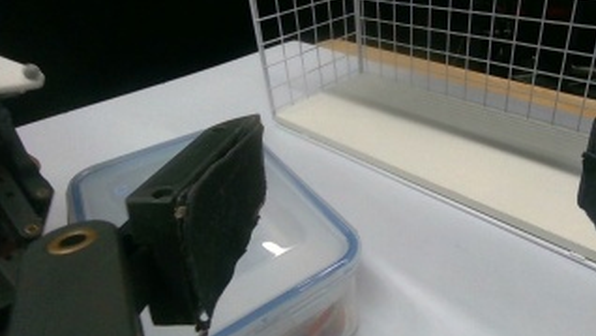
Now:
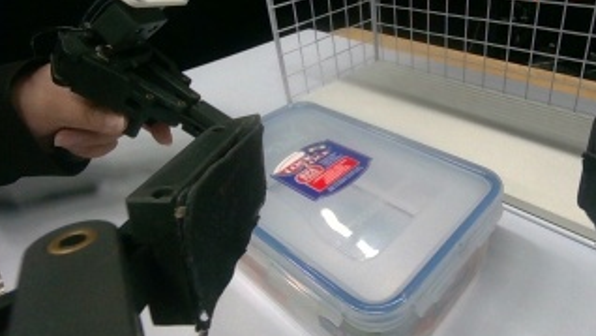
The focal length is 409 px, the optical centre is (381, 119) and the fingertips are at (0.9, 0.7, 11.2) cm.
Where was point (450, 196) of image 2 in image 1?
[435, 209]
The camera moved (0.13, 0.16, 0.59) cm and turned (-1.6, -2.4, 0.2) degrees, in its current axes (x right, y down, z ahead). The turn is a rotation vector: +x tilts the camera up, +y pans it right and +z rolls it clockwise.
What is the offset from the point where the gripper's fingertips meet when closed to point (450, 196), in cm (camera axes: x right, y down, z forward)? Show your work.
Match in image 1: (435, 209)
Lens distortion: small
With the camera's turn undone = (435, 209) rotated by (1.6, 2.4, -0.2) degrees = (452, 197)
Parallax in x = 452 − 450 = 2 px, too small to triangulate
Estimated depth ≈ 23.6 cm
Right of the camera = (x − centre x) × depth / focal length = (450 − 381) × 23.6 / 409 = 4.0 cm
Down from the camera = (y − centre y) × depth / focal length = (196 − 119) × 23.6 / 409 = 4.4 cm
From the fingertips = (right, down, depth) − fingertips = (4.0, 4.4, 23.6) − (0.9, 0.7, 11.2) = (3.1, 3.7, 12.4) cm
Between the fingers? no
